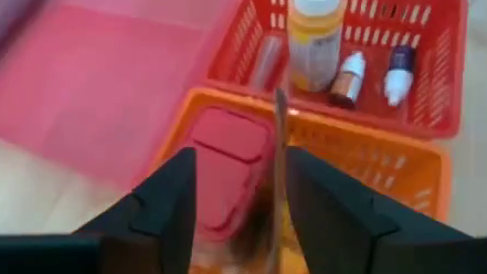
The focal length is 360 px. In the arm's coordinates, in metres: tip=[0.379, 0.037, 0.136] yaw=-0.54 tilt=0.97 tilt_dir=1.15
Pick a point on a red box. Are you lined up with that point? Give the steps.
Red box: pixel (223, 159)
Going straight down, the gripper lands at: (252, 221)
Offset right in the image: about -0.011 m
Offset up in the image: about 0.028 m
Image right, in the arm's axes = (cos(yaw), sin(yaw)) = (cos(-0.54), sin(-0.54)) = (0.858, -0.514)
Image up, in the arm's axes = (-sin(yaw), cos(yaw)) = (0.514, 0.858)
Move = offset right * image right + offset up * image up = -0.011 * (0.858, -0.514) + 0.028 * (0.514, 0.858) = (0.005, 0.030) m
Target = tip + move = (0.379, 0.037) + (0.005, 0.030) = (0.384, 0.067) m
Distance to move = sqrt(0.005^2 + 0.030^2) = 0.030 m
Lined up (within 0.02 m)? 0.030 >= 0.02, so no
